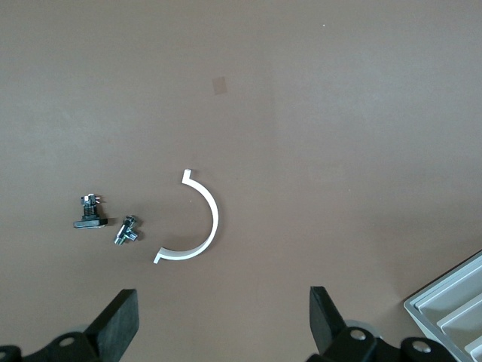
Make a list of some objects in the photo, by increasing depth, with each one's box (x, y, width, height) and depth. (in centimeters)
gray plastic tray: [404, 251, 78, 111], 55.4 cm
small metal fitting: [73, 194, 35, 35], 56.0 cm
small metal fitting: [114, 216, 25, 29], 57.1 cm
white curved plastic part: [154, 169, 65, 95], 57.4 cm

